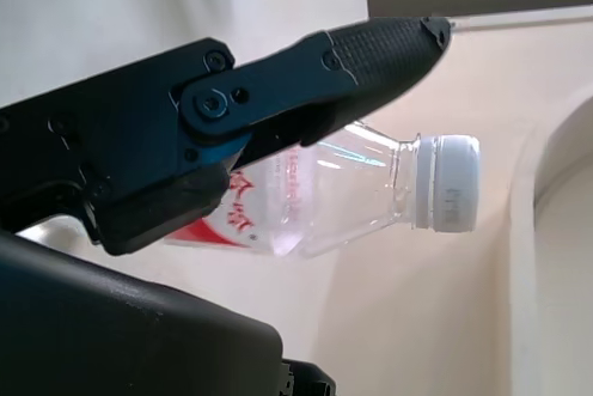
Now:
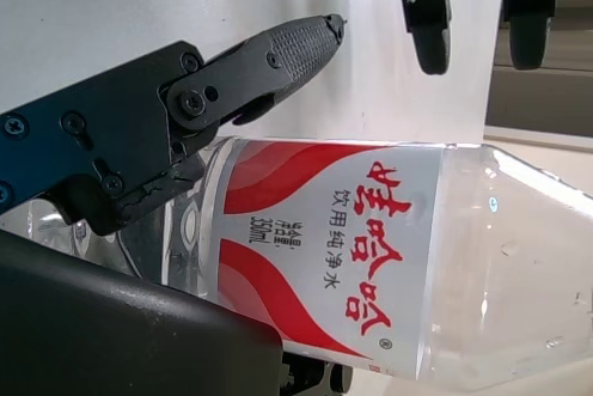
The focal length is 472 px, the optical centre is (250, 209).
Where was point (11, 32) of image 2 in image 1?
out of view
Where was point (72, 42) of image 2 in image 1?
[20, 30]
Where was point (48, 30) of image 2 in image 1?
[1, 24]
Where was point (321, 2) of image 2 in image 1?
out of view
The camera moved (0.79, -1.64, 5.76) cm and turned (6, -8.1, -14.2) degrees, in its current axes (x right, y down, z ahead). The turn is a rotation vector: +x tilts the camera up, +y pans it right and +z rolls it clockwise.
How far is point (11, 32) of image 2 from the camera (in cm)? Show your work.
Same point in image 1: out of view, so can't triangulate
Depth: about 12.6 cm
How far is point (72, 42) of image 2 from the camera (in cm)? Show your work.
Same point in image 1: (20, 30)
Lens distortion: small
Without the rotation = (20, 30) rotated by (-6, 8.1, 14.2) degrees = (144, 53)
Shift in x = 144 - 72 = 72 px
Pixels from centre = 144 - 250 = -106 px
Depth = (focal length * move right - pixels from centre * move ahead) / shift = (472 * 0.79 - (-106) * 5.76) / 72 = (372.88 - (-610.56)) / 72 = 983.44 / 72 = 13.7 cm
